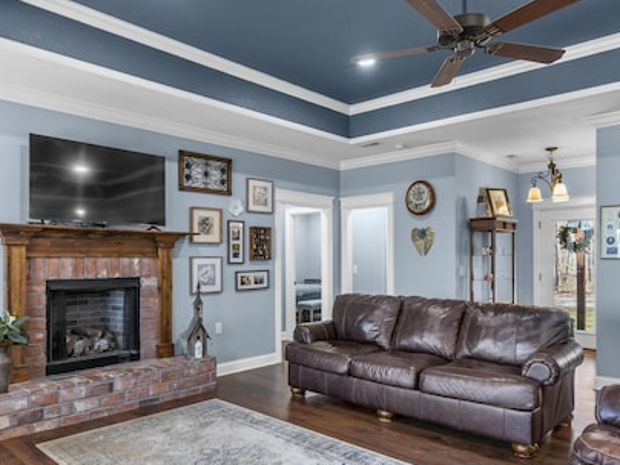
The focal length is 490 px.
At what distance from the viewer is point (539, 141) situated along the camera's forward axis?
5970mm

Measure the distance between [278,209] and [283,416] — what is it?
9.56 ft

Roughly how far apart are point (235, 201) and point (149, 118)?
4.29 feet

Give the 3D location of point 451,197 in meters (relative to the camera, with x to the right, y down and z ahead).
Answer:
(1.75, -0.42, 6.02)

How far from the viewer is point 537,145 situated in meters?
6.15

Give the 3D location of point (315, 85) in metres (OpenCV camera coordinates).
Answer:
(0.06, -1.54, 5.31)

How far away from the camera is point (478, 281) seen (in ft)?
21.0

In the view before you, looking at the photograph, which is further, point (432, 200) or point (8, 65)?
point (432, 200)

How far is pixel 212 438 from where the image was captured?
3500 millimetres

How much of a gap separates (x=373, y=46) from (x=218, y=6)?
1.38 m

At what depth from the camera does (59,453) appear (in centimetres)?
325

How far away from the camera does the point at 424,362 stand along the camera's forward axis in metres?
3.80

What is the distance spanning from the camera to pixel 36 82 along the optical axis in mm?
3999

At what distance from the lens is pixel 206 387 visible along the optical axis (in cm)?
476

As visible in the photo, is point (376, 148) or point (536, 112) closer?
point (536, 112)

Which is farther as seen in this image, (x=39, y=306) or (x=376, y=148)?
(x=376, y=148)

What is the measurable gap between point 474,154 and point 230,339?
390 cm

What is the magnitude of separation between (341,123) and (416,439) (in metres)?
3.77

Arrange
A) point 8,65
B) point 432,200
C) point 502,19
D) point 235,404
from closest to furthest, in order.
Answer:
point 502,19 → point 8,65 → point 235,404 → point 432,200

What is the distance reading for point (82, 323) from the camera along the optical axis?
180 inches

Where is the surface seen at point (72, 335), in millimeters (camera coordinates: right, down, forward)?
(-2151, 944, 4465)

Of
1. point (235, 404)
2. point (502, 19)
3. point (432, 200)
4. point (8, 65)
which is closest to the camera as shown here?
point (502, 19)

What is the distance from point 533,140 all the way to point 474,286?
75.8 inches
